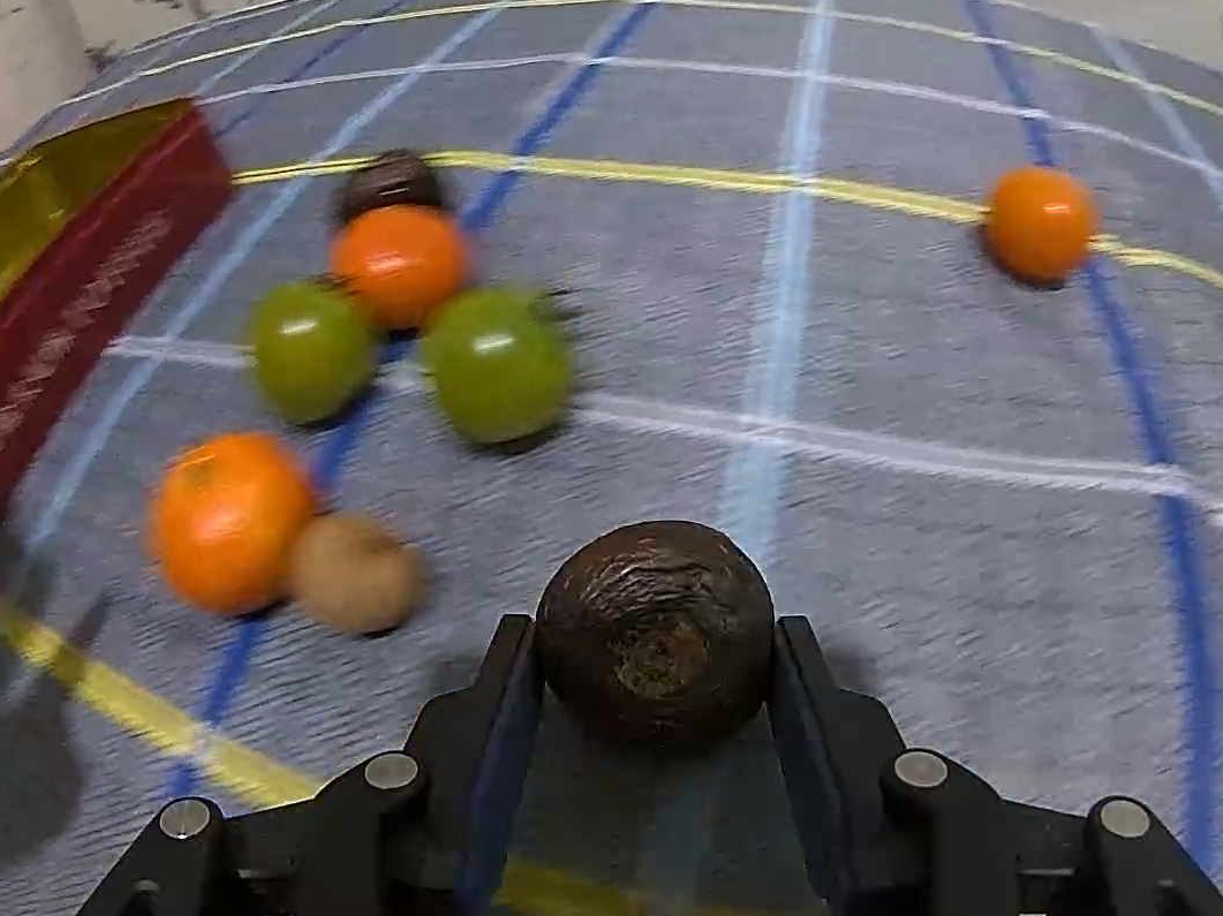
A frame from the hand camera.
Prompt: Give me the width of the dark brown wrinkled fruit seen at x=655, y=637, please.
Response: 0.037 metres

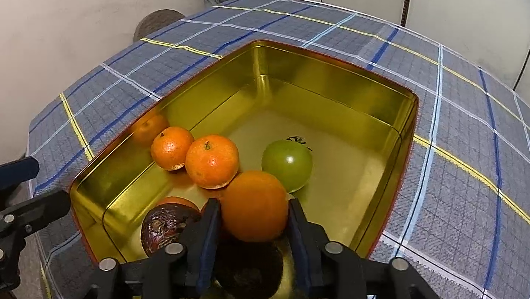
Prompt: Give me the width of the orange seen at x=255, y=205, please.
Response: 0.031 metres

